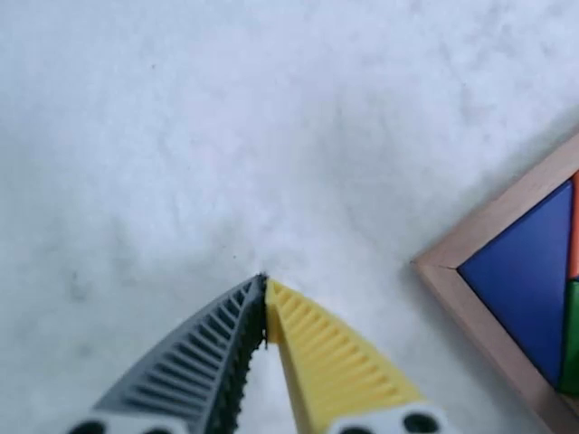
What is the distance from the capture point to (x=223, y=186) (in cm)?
15.1

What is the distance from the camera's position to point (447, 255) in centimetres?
14.3

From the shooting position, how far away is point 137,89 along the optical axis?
0.517 feet

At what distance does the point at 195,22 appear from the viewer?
0.159m

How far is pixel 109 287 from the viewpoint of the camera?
14.9cm

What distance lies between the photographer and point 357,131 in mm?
150

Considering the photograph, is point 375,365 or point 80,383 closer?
point 375,365

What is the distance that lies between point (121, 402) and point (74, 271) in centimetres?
8.6

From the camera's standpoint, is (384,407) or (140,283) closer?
(384,407)

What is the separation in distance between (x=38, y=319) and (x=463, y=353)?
0.496ft

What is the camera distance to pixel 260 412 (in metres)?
0.141

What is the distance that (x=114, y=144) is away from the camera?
6.13 inches

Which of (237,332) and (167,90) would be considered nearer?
(237,332)

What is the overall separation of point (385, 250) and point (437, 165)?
0.116 feet

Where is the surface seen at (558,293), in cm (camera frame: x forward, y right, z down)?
(13.8, 9.1, 2.5)

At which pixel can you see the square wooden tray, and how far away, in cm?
(493, 221), 14.2 cm

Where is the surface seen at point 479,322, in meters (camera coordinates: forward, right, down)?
(0.140, 0.065, 0.035)

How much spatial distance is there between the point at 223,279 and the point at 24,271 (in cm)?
7.5
